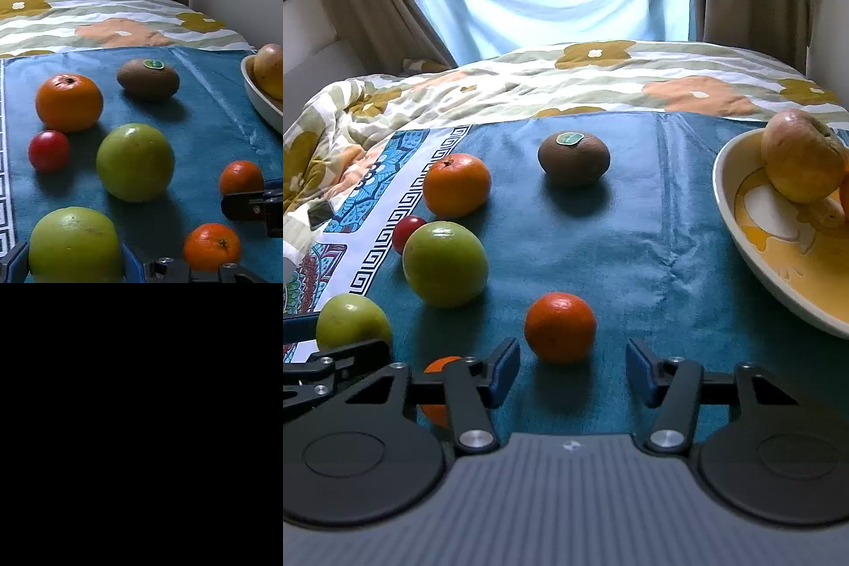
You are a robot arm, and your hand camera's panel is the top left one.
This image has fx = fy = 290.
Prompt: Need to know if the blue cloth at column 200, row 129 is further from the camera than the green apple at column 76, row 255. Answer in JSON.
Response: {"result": true}

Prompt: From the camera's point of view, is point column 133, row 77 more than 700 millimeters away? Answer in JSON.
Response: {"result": false}

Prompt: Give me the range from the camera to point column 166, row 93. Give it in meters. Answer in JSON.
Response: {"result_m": 0.301}

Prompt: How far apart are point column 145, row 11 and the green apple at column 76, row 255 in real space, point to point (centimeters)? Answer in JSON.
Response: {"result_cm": 113.8}

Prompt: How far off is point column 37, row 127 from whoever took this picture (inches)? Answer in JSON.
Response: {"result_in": 10.0}

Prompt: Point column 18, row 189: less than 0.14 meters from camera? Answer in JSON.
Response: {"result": false}

